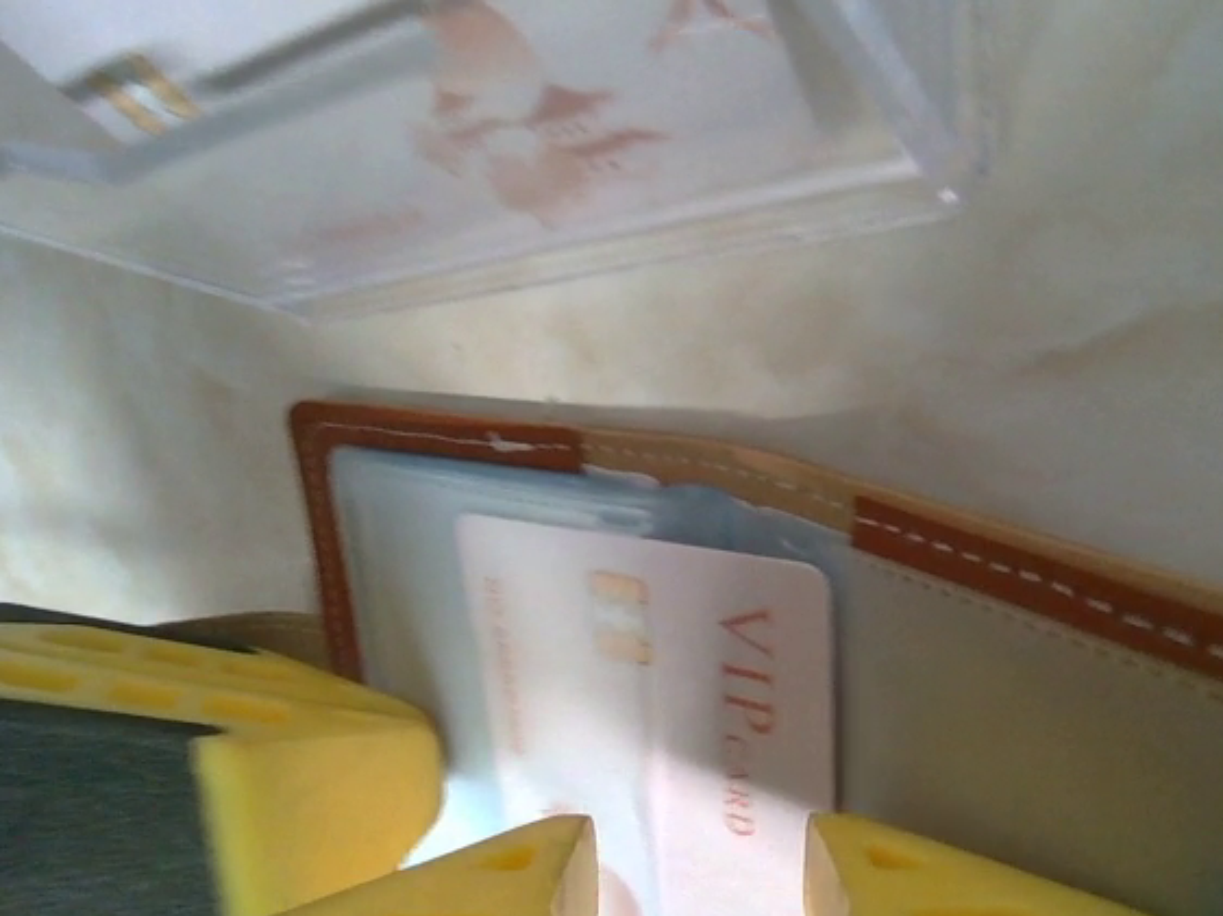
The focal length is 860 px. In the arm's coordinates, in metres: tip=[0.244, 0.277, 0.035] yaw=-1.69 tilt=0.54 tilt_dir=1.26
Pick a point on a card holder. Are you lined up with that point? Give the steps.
Card holder: pixel (1167, 745)
Where the gripper would land: (771, 772)
Gap right in the picture ≈ 0.042 m
Gap up in the picture ≈ 0.018 m
Picture right, in the arm's axes = (cos(yaw), sin(yaw)) = (cos(-1.69), sin(-1.69)) = (-0.119, -0.993)
Picture up, in the arm's axes = (-sin(yaw), cos(yaw)) = (0.993, -0.119)
Move = gap right * picture right + gap up * picture up = 0.042 * (-0.119, -0.993) + 0.018 * (0.993, -0.119) = (0.013, -0.044) m
Target = tip + move = (0.244, 0.277) + (0.013, -0.044) = (0.257, 0.233) m
Length of the move = sqrt(0.013^2 + (-0.044)^2) = 0.046 m
Lined up (within 0.02 m)? 0.046 >= 0.02, so no
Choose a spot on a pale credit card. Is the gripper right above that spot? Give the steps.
Pale credit card: pixel (660, 673)
Where the gripper would land: (771, 772)
Gap right in the picture ≈ -0.017 m
Gap up in the picture ≈ 0.009 m
Picture right, in the arm's axes = (cos(yaw), sin(yaw)) = (cos(-1.69), sin(-1.69)) = (-0.119, -0.993)
Picture up, in the arm's axes = (-sin(yaw), cos(yaw)) = (0.993, -0.119)
Move = gap right * picture right + gap up * picture up = -0.017 * (-0.119, -0.993) + 0.009 * (0.993, -0.119) = (0.011, 0.016) m
Target = tip + move = (0.244, 0.277) + (0.011, 0.016) = (0.255, 0.293) m
Length of the move = sqrt(0.011^2 + 0.016^2) = 0.019 m
Lined up (within 0.02 m)? 0.019 < 0.02, so yes
